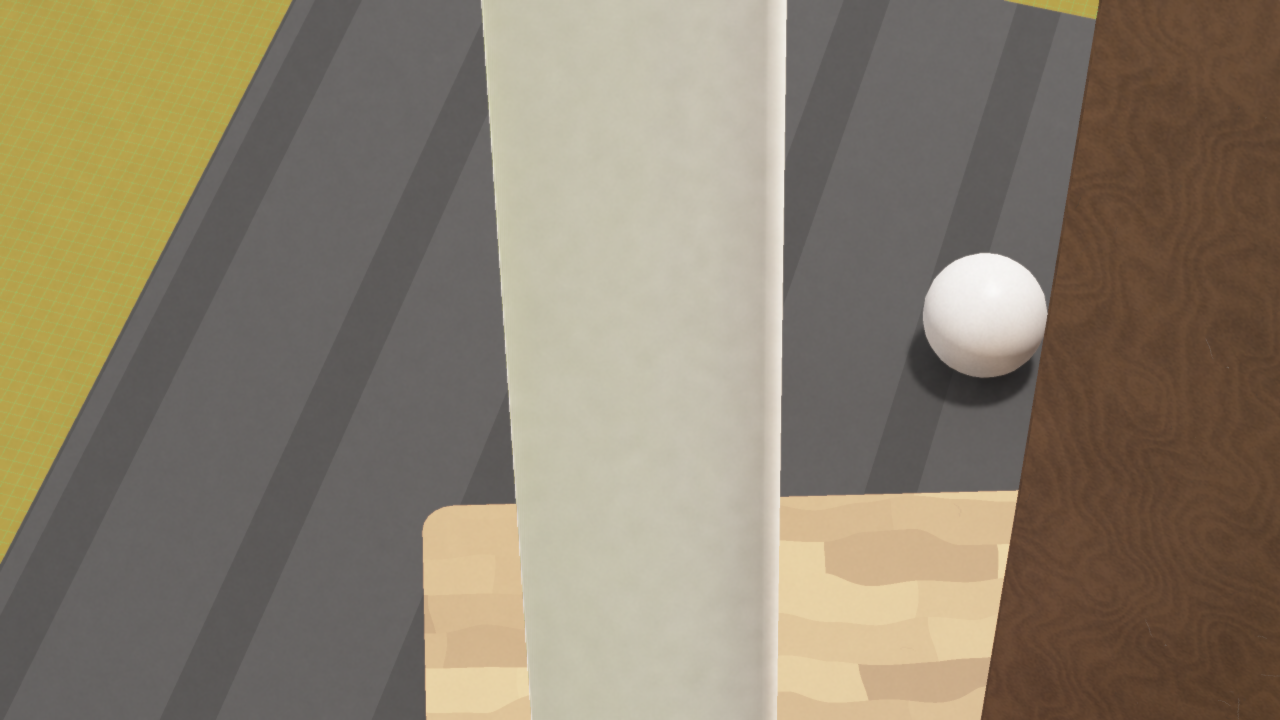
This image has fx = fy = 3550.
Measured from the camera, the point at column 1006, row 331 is 1016 mm away.
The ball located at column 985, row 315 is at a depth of 1014 mm.
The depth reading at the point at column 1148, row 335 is 652 mm.
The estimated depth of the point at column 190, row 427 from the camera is 1020 mm.
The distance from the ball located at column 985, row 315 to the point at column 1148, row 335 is 362 mm.
